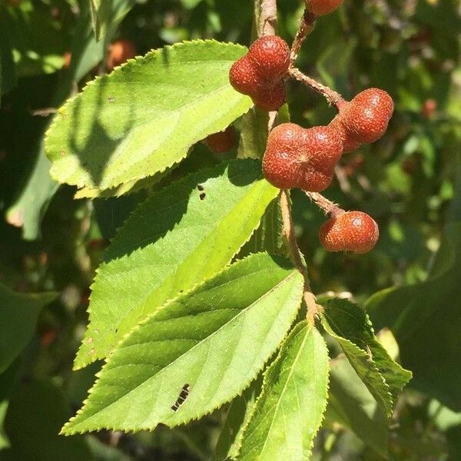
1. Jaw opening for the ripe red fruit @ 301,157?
1.5 centimeters
